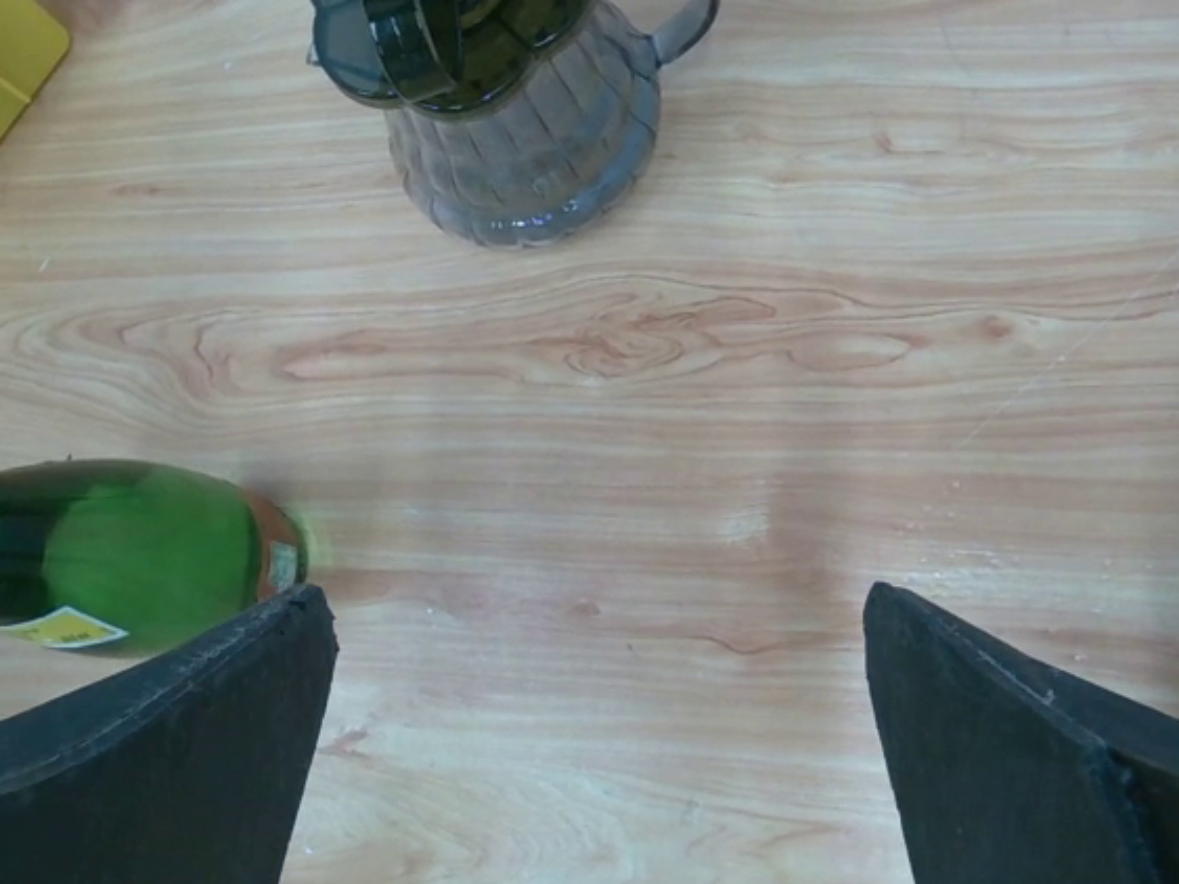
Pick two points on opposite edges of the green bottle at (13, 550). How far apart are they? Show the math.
True span ≈ 4.7 cm
Edge pixels: (13, 470), (13, 635)
Apparent span = 635 − 470 = 165 px
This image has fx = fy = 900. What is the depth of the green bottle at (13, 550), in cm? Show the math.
Depth = focal length × true span ÷ apparent span = 900 × 4.7 ÷ 165 = 25.6 cm
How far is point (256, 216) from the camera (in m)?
0.395
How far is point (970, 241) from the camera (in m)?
0.332
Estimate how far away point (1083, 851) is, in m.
0.080
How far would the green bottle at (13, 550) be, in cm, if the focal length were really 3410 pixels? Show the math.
Depth = focal length × true span ÷ apparent span = 3410 × 4.7 ÷ 165 = 97.1 cm
